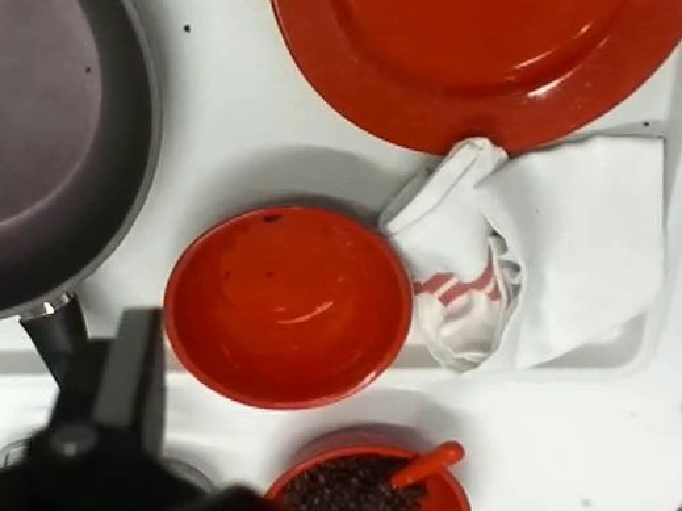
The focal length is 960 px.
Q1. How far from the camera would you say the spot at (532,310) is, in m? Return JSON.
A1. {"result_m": 0.690}

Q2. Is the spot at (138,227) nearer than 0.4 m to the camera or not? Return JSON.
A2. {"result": false}

